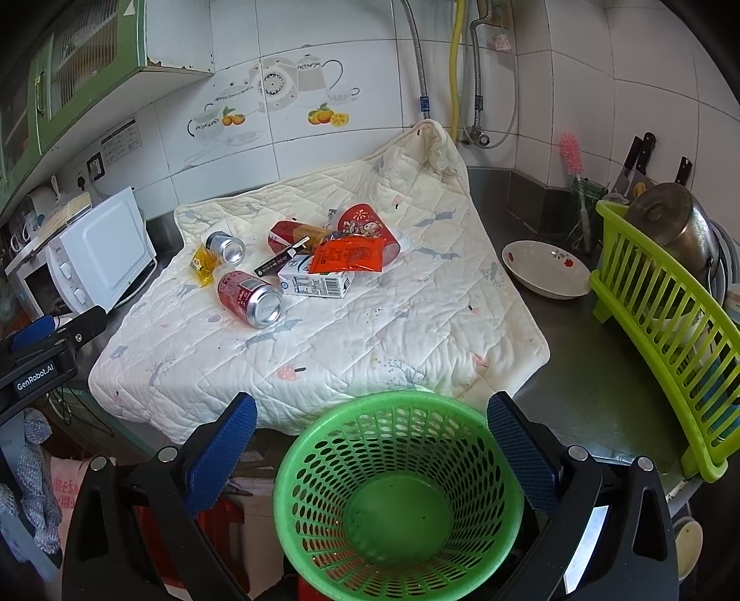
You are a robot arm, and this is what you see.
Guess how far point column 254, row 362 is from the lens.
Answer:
Around 35.2 cm
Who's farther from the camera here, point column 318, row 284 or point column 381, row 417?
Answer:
Point column 318, row 284
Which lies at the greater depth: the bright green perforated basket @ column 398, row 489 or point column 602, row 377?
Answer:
The bright green perforated basket @ column 398, row 489
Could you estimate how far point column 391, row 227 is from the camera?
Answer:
Around 60.2 cm
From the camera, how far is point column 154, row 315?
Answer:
Around 45.0 cm
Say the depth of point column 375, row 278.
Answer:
Around 47.0 cm
